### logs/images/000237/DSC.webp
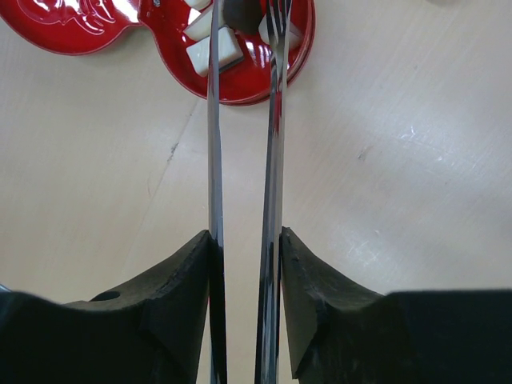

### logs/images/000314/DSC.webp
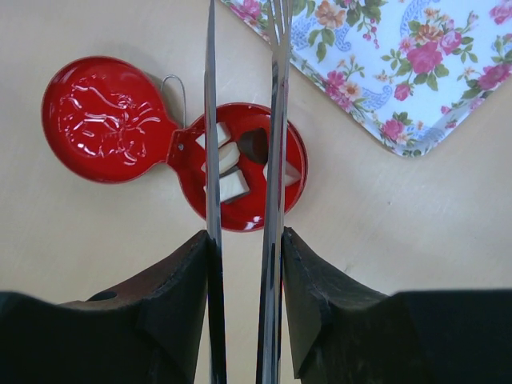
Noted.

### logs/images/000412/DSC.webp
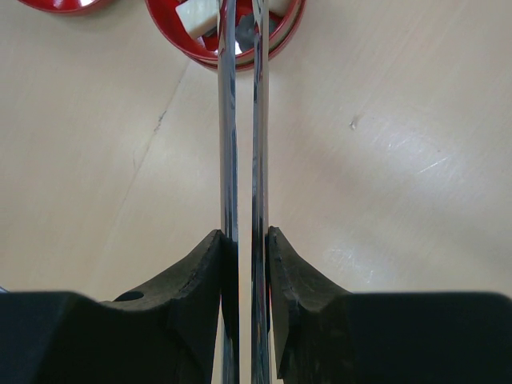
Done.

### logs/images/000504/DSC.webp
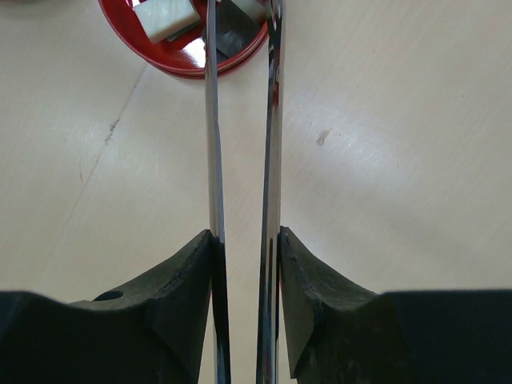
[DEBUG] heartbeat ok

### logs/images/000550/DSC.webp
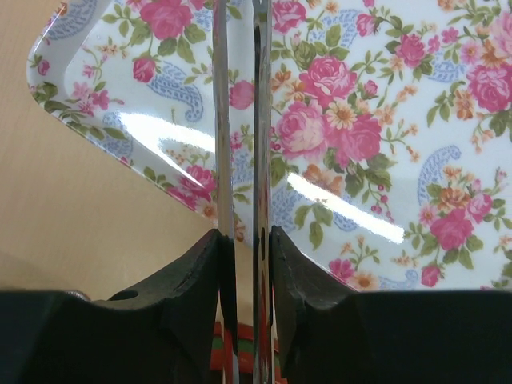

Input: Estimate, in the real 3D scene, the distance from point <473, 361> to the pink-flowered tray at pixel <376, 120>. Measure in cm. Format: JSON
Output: {"estimate_cm": 16.5}
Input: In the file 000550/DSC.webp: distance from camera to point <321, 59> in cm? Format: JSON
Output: {"estimate_cm": 17.2}
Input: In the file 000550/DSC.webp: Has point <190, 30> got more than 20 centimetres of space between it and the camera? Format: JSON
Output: {"estimate": false}
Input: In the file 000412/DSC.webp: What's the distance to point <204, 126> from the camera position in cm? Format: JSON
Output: {"estimate_cm": 26.1}
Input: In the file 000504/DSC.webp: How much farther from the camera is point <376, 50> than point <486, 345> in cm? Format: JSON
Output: {"estimate_cm": 19.5}
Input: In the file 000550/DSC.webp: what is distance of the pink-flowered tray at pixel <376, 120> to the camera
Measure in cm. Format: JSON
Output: {"estimate_cm": 17.7}
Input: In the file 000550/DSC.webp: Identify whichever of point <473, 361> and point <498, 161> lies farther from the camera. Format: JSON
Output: {"estimate": "point <498, 161>"}
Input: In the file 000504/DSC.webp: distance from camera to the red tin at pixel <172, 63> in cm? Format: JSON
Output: {"estimate_cm": 20.4}
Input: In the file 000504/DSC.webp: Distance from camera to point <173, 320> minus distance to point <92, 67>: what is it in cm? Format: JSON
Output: {"estimate_cm": -15.0}
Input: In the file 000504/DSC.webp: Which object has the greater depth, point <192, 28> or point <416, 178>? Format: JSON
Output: {"estimate": "point <416, 178>"}
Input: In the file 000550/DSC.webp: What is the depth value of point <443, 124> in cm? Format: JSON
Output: {"estimate_cm": 18.0}
